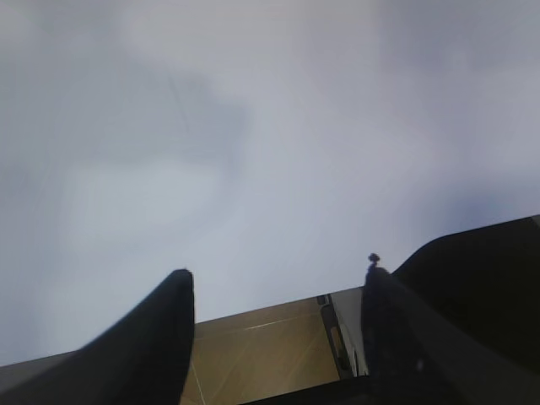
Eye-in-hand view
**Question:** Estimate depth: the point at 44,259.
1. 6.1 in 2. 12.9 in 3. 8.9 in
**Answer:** 2

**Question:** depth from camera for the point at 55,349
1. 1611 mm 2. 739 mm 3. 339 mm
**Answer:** 3

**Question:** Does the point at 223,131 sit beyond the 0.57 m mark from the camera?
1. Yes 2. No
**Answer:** 2

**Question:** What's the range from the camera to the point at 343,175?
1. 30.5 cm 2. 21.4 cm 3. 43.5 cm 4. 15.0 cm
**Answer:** 1

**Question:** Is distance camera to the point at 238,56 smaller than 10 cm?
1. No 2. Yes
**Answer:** 1

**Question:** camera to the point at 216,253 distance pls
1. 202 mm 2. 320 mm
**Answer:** 2

